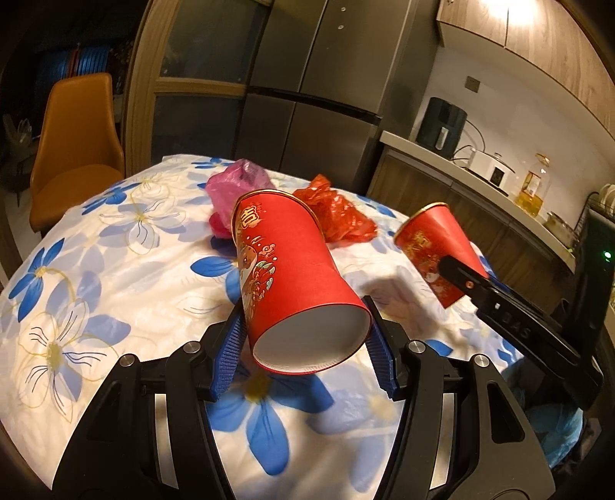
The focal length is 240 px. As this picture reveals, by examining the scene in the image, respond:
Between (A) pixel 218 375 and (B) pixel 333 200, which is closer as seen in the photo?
(A) pixel 218 375

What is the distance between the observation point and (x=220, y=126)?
3.600 feet

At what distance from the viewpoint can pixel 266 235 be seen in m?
0.111

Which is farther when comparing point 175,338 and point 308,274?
point 175,338

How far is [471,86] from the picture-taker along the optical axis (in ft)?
2.920

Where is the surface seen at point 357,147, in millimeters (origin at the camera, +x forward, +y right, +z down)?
(815, 198, -369)

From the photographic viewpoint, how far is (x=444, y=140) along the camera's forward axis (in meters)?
0.923

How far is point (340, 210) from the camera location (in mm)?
278

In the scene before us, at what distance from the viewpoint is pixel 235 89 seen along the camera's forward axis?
3.267 feet

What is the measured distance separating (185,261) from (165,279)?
3.0 cm

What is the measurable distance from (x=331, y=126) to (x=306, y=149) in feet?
0.493

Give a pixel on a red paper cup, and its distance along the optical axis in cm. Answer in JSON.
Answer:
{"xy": [285, 277], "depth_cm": 9.1}

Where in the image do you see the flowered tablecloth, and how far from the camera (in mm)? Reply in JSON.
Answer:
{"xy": [115, 269], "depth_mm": 158}

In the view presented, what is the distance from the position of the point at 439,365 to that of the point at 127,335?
18.1 centimetres

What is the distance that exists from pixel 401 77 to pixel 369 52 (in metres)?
0.173

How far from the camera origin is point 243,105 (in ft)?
3.598

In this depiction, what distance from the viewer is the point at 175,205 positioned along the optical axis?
26.9 centimetres

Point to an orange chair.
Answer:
(77,146)

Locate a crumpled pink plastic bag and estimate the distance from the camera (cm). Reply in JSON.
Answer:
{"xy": [238, 185], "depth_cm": 19.3}

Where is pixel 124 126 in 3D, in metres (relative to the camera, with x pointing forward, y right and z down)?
(0.672, -0.760, -0.499)

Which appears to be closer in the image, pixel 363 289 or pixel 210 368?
pixel 210 368

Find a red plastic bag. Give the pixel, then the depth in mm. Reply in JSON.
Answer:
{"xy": [338, 215], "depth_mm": 274}

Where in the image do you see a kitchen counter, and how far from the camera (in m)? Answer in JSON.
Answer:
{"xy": [464, 174], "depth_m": 0.703}
